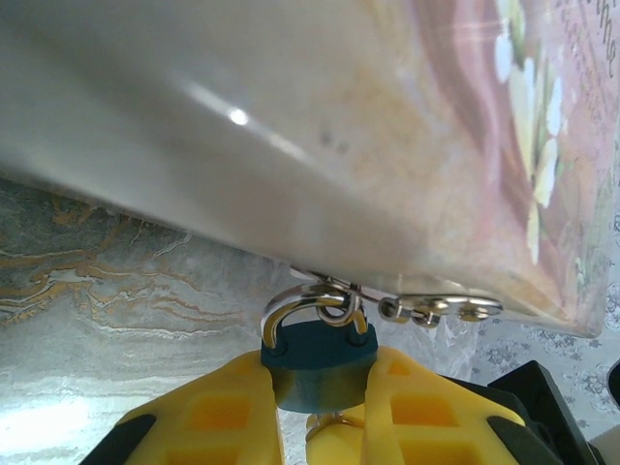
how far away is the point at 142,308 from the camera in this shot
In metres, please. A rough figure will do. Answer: roughly 0.12 m
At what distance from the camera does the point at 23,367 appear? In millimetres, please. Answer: roughly 96 mm
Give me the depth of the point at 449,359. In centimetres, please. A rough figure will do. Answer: roughly 44 cm
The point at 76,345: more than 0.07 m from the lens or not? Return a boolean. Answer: true
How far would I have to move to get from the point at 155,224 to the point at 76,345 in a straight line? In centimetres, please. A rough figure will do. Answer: roughly 4 cm
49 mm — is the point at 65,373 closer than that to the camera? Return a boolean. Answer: false
